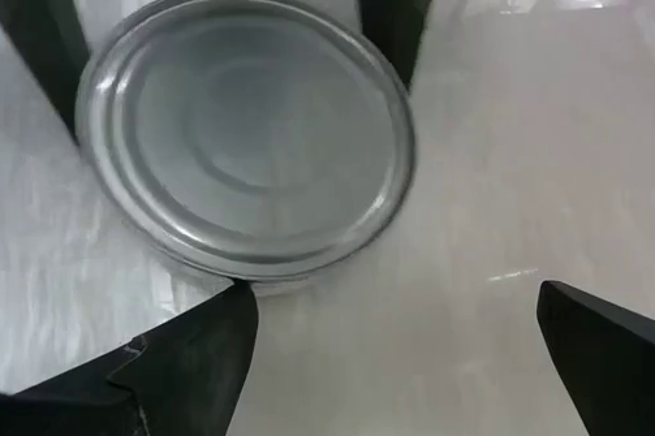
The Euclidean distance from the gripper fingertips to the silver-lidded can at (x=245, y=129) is 2.6 in.
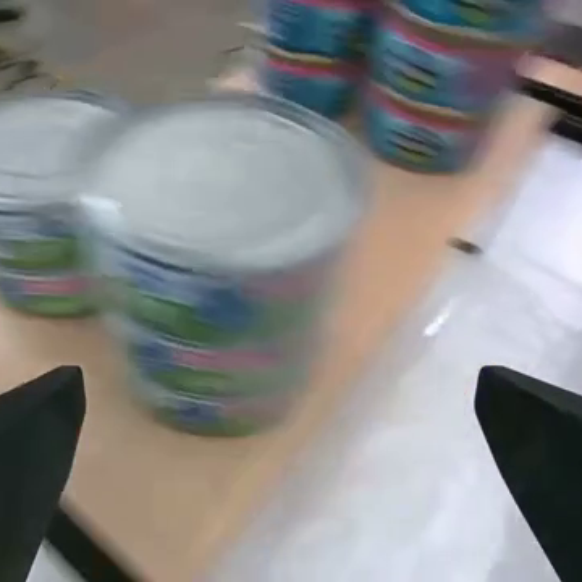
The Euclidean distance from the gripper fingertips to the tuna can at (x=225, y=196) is 2.3 in.
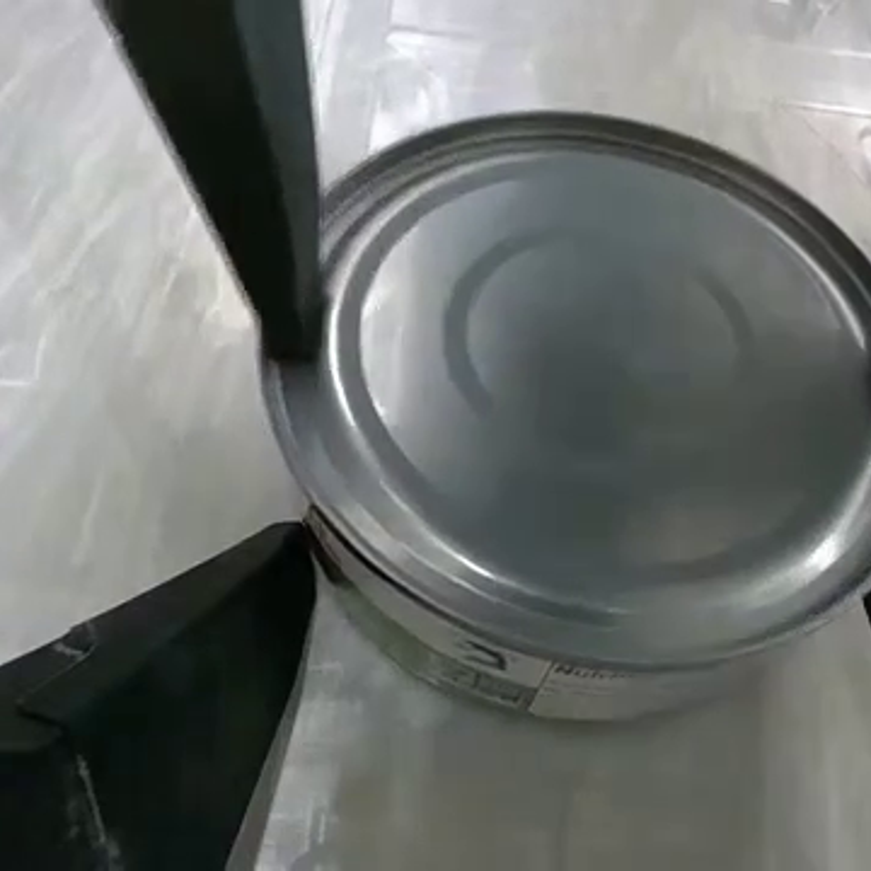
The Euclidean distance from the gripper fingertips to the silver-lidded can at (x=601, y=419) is 1.0 in.
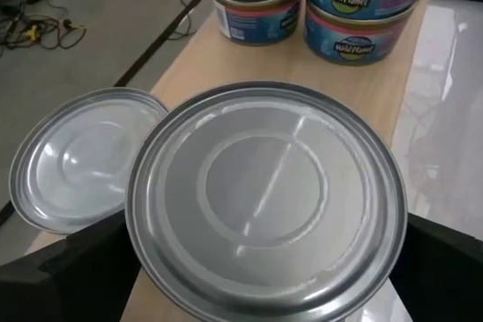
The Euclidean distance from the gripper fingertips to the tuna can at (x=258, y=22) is 7.7 in.
